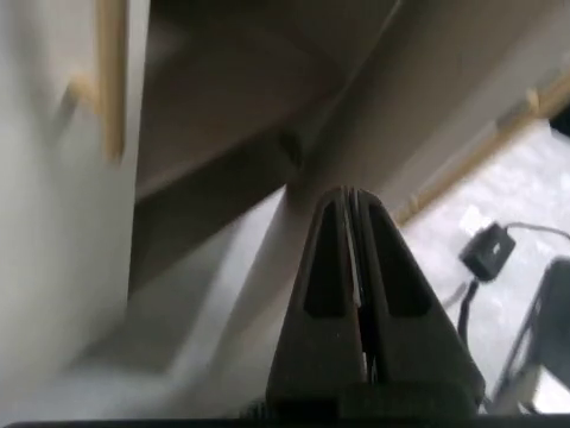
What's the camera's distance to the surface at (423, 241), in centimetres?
107.8 cm
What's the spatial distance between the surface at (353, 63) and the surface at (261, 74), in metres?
0.138 m
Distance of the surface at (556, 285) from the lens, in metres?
0.473 m
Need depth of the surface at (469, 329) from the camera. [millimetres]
962 mm
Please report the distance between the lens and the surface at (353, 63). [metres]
0.548 m
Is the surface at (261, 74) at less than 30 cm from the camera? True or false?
false
